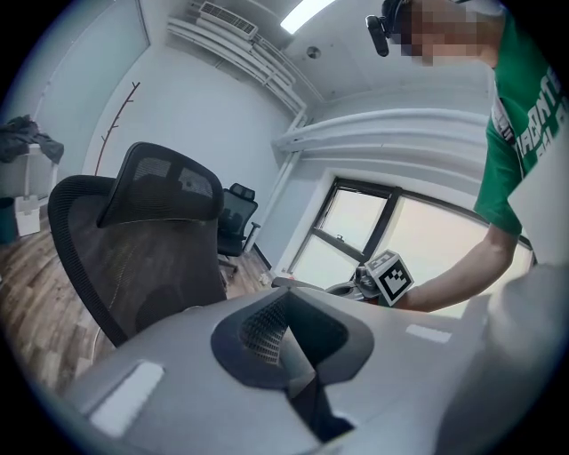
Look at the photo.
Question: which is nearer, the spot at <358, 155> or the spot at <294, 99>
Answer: the spot at <358, 155>

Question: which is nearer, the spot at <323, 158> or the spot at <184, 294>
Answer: the spot at <184, 294>

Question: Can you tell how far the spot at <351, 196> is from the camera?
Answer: The depth is 1.74m.

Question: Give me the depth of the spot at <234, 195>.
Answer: The camera is 1.68m from the spot at <234, 195>.

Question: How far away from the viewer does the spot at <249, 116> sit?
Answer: Maybe 1.88m.

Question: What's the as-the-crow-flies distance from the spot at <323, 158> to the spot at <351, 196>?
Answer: Close to 0.74m.

